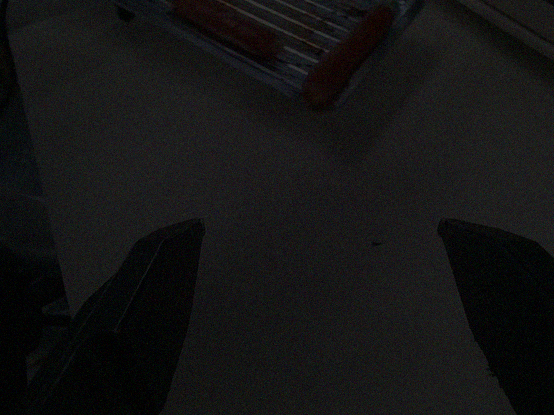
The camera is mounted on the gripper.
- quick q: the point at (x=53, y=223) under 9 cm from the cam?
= no
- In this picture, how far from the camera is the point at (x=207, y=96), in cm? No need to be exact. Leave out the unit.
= 25
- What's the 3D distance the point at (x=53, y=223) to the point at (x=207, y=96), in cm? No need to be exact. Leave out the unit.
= 13
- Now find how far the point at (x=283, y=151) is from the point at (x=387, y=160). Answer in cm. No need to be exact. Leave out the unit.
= 7
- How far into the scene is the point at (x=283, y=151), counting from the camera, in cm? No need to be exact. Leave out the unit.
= 23
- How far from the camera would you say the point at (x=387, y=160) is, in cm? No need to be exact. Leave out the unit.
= 22
